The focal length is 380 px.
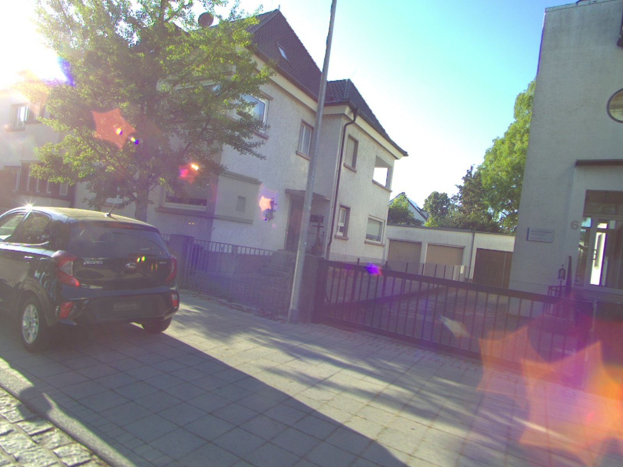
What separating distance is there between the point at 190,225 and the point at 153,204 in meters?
1.51

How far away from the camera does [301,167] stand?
16.5 metres

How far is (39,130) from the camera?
1667 cm

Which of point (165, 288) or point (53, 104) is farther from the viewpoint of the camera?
point (53, 104)

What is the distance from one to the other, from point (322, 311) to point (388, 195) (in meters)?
16.6

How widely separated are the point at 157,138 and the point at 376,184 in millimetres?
13379

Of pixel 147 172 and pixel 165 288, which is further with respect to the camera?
pixel 147 172

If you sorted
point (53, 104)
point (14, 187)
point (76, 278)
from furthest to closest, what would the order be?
1. point (14, 187)
2. point (53, 104)
3. point (76, 278)

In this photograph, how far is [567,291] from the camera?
394 inches

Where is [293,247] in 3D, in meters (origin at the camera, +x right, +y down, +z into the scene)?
(-0.80, 0.60, 17.09)

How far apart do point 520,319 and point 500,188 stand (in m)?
32.6

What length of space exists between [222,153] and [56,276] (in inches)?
360

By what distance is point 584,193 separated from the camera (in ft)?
35.6

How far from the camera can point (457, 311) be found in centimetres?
1092

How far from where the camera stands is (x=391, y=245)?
26241mm

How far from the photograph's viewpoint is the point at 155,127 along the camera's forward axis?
8797mm

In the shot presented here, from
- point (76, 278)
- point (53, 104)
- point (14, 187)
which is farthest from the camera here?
point (14, 187)

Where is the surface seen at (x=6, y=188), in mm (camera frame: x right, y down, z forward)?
(-13464, -1930, 16632)

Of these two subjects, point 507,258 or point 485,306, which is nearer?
point 485,306

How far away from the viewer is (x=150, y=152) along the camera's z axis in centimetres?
1030

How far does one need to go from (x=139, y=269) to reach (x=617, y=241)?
16.5 m

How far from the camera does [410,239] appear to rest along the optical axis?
2539 centimetres

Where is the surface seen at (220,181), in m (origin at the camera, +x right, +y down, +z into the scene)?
(-2.90, -1.62, 12.28)
